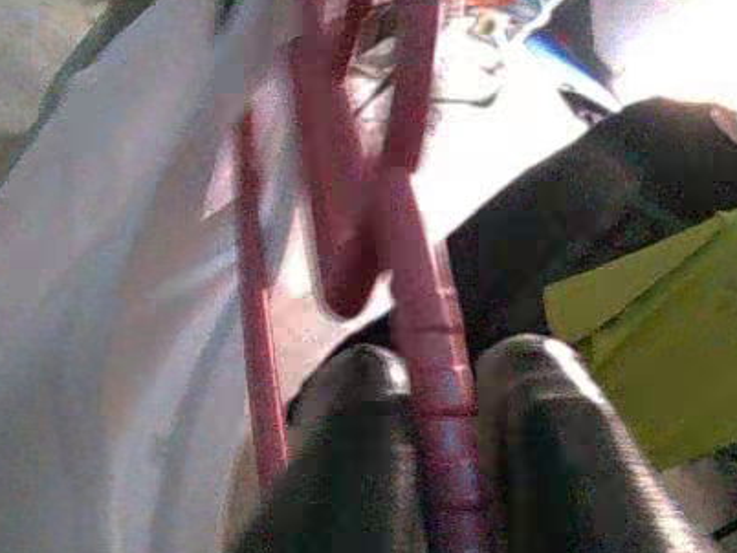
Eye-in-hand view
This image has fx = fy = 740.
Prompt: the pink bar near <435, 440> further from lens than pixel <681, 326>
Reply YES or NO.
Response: NO

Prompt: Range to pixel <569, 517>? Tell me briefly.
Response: Seen from the camera, pixel <569, 517> lies at a depth of 6.2 centimeters.

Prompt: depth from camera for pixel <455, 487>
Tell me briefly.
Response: The depth of pixel <455, 487> is 7.3 centimeters.

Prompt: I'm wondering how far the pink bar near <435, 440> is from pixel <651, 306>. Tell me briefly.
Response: Taking depth into account, pixel <651, 306> and the pink bar near <435, 440> are 73.7 centimeters apart.

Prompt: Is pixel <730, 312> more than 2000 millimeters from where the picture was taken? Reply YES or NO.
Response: NO

